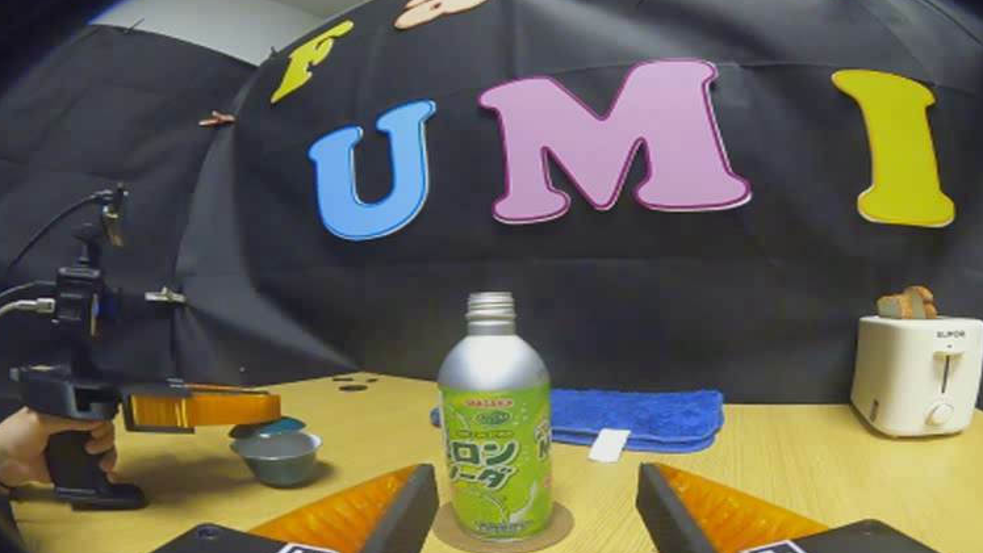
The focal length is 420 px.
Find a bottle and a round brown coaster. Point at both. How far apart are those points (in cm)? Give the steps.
Bottle: at (496, 378), depth ≈ 22.7 cm
Round brown coaster: at (448, 530), depth ≈ 26.2 cm
Difference across the image ≈ 14.0 cm
Depth difference = 26.2 - 22.7 = 3.5 cm
Total distance = √(difference across the image² + depth difference²) = √(14.0² + 3.5²) = 14.4 cm
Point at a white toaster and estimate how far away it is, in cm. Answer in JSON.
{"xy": [892, 382], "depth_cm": 31.2}
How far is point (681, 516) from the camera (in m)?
0.104
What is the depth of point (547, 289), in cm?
59.5
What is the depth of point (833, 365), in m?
0.459
